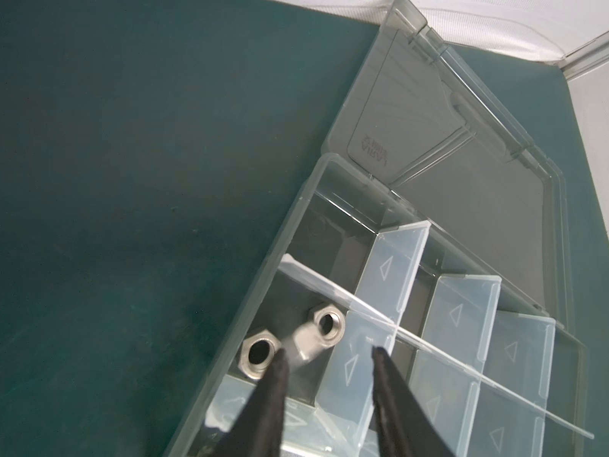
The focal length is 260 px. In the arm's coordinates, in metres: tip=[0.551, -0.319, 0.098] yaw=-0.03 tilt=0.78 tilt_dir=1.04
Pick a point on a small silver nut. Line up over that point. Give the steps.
Small silver nut: pixel (261, 345)
Going straight down, the gripper lands at: (275, 330)
Gap right in the picture ≈ -0.009 m
Gap up in the picture ≈ -0.007 m
Picture right, in the arm's axes = (cos(yaw), sin(yaw)) = (cos(-0.03), sin(-0.03)) = (1.000, -0.030)
Picture up, in the arm's axes = (-sin(yaw), cos(yaw)) = (0.030, 1.000)
Move = gap right × picture right + gap up × picture up = -0.009 × (1.000, -0.030) + (-0.007) × (0.030, 1.000) = (-0.009, -0.007) m
Goal = tip + move = (0.551, -0.319) + (-0.009, -0.007) = (0.542, -0.326) m
Distance to move = √((-0.009)² + (-0.007)²) = 0.011 m
Lined up before moving (within 0.02 m)? 0.011 < 0.02, so yes
